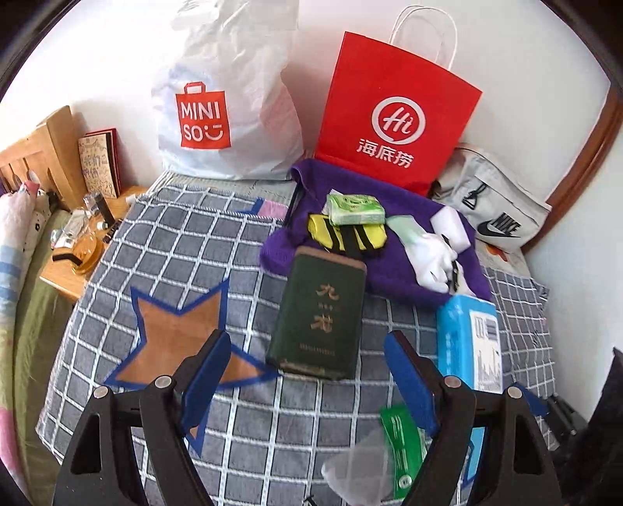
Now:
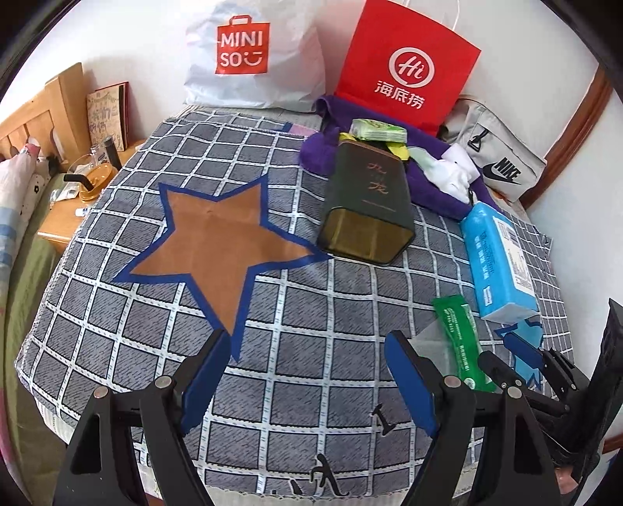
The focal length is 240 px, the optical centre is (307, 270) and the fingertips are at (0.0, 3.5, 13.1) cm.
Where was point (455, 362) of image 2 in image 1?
[394, 463]
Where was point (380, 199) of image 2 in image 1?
[321, 341]
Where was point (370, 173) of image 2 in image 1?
[318, 301]
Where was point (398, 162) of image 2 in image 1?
[360, 270]
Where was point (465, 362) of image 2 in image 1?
[405, 463]
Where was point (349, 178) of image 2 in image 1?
[293, 314]
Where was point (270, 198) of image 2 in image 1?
[228, 311]
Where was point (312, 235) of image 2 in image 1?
[264, 354]
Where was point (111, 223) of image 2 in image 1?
[95, 327]
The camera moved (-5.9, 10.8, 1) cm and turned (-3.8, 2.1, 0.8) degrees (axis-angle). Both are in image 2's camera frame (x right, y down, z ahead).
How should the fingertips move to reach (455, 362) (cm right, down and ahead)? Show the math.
Match in image 1: (394, 463)
Lens distortion: too large to triangulate
Estimated depth: about 20.1 cm
Right of the camera: about 15.4 cm
Down from the camera: about 9.6 cm
Offset = (right, down, depth) - fingertips = (15.4, 9.6, 20.1) - (0.0, 3.5, 13.1) = (15.4, 6.1, 7.0) cm
Between the fingers? no
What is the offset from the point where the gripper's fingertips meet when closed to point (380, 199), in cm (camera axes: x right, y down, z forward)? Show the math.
Match in image 1: (321, 341)
Lens distortion: small
Without the rotation = (321, 341) rotated by (3.8, -2.1, -0.8) degrees = (313, 324)
Shift in y = 324 - 199 = 125 px
Pixels from centre = 324 - 270 = 54 px
Depth = (focal length * move down - pixels from centre * move ahead) / shift = (240 * 10.8 - 54 * 1) / 125 = (2592 - 54) / 125 = 2538 / 125 = 20.3 cm
Right of the camera: about 6.6 cm
Down from the camera: about -6.4 cm
Offset = (right, down, depth) - fingertips = (6.6, -6.4, 20.3) - (0.0, 3.5, 13.1) = (6.6, -9.9, 7.2) cm
Between the fingers? no
